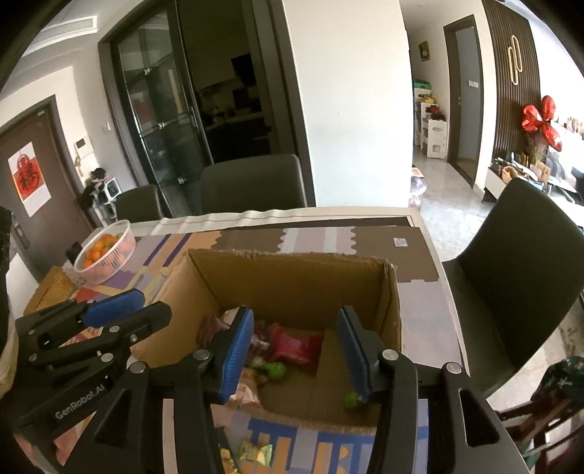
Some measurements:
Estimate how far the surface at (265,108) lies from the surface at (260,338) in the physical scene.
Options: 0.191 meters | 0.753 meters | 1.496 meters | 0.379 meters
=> 1.496 meters
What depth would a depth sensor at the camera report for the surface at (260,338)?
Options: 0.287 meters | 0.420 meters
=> 0.287 meters
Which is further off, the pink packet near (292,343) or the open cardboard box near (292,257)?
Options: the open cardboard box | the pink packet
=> the pink packet
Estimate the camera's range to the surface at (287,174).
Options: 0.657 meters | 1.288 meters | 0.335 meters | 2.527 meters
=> 0.657 meters
